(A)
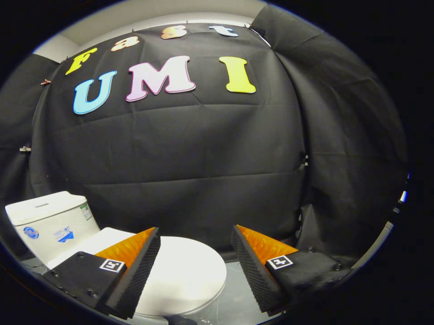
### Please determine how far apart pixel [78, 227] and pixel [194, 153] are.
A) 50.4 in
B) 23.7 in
B) 23.7 in

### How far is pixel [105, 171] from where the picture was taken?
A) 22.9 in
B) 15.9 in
A) 22.9 in

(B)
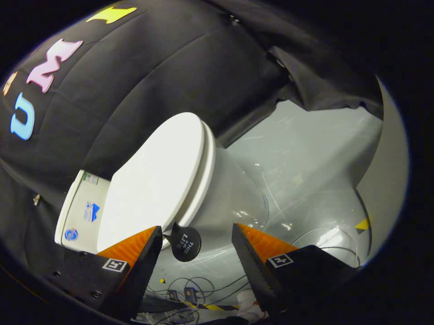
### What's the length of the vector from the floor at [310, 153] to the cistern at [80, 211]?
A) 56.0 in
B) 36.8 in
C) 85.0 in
B) 36.8 in

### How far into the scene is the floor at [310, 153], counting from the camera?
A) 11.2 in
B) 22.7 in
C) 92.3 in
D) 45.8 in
B) 22.7 in

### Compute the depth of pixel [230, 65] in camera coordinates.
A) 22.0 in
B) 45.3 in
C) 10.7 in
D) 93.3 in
A) 22.0 in

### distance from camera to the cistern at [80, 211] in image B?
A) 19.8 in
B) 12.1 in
B) 12.1 in

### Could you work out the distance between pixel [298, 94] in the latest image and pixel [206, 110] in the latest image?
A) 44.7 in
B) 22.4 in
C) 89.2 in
B) 22.4 in

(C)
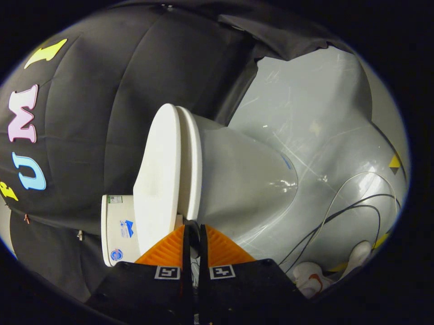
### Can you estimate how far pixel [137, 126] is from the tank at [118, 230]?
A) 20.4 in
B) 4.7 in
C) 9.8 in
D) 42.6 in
A) 20.4 in

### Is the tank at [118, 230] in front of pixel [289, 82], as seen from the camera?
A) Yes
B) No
A) Yes

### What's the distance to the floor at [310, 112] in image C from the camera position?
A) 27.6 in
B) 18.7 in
B) 18.7 in

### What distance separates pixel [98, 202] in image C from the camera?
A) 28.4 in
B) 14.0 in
A) 28.4 in

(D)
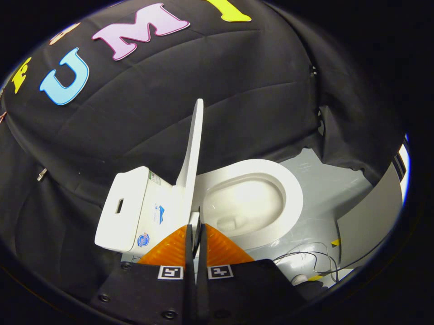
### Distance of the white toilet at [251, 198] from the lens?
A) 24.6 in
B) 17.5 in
A) 24.6 in

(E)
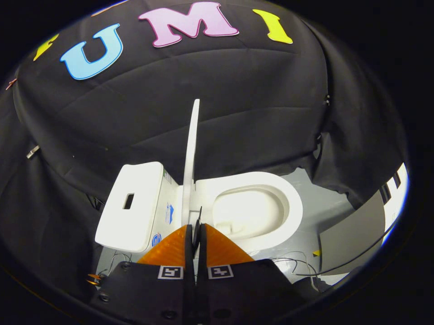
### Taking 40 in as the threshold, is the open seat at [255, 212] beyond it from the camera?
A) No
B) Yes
A) No

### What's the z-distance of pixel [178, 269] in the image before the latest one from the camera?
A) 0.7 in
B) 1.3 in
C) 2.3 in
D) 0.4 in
C) 2.3 in

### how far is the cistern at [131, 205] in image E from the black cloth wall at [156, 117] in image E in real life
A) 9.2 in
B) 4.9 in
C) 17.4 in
C) 17.4 in

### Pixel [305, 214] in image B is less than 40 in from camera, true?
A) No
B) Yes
B) Yes

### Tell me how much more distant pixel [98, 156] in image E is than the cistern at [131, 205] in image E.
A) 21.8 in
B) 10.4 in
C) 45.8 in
B) 10.4 in

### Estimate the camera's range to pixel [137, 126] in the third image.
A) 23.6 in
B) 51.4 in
A) 23.6 in

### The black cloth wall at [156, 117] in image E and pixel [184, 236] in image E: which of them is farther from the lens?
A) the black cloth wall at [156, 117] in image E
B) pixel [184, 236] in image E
A) the black cloth wall at [156, 117] in image E

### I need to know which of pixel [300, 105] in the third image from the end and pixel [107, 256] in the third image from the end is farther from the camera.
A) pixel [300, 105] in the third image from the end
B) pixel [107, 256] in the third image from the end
A) pixel [300, 105] in the third image from the end

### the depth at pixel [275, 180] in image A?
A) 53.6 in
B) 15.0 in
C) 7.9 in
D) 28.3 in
D) 28.3 in

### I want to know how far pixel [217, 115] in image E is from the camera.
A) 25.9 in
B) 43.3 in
A) 25.9 in

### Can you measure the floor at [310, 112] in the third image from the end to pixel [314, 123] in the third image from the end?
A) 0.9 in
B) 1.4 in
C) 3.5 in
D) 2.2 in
D) 2.2 in

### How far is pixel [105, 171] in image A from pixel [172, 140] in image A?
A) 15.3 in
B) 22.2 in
A) 15.3 in

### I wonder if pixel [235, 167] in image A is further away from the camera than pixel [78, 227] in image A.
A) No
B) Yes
B) Yes

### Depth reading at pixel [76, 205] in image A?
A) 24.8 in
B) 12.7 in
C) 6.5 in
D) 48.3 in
B) 12.7 in

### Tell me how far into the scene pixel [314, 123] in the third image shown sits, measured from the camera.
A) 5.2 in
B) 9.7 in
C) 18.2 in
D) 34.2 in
C) 18.2 in

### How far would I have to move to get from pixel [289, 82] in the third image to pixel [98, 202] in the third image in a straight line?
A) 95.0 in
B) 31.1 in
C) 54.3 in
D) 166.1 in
C) 54.3 in

